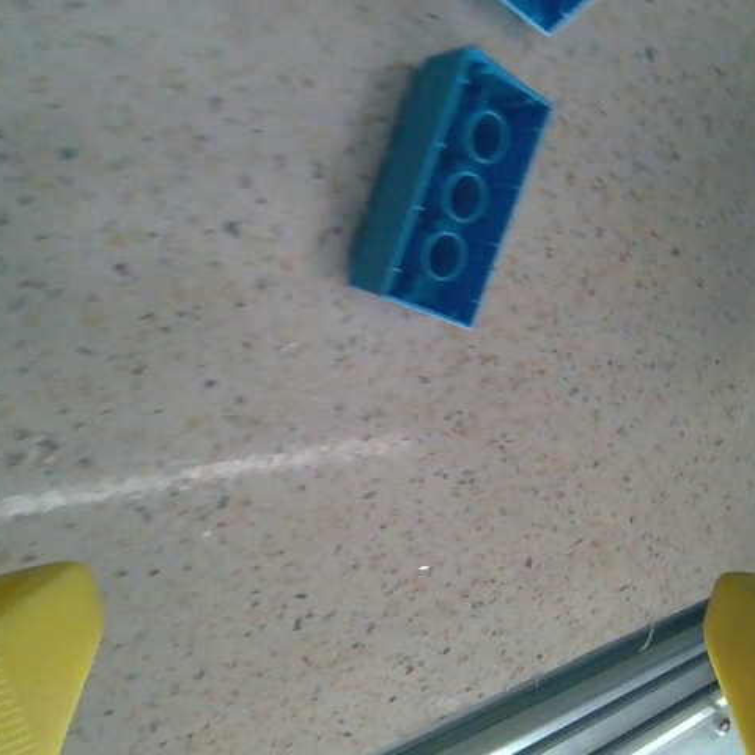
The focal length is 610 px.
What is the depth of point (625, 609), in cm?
29.8
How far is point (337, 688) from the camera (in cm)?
21.3
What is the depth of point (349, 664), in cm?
21.3
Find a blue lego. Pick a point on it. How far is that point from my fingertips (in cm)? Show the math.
Where the fingertips would meet: pixel (401, 601), depth ≈ 9.3 cm
Blue lego: pixel (472, 125), depth ≈ 15.3 cm
Ahead = object depth − fingertip depth = 15.3 − 9.3 = 6.0 cm
Right of the fingertips ≈ 1.9 cm
Down from the fingertips ≈ -9.7 cm
Distance = √(ahead² + right² + down²) = √(6.0² + 1.9² + (-9.7)²) = 11.6 cm
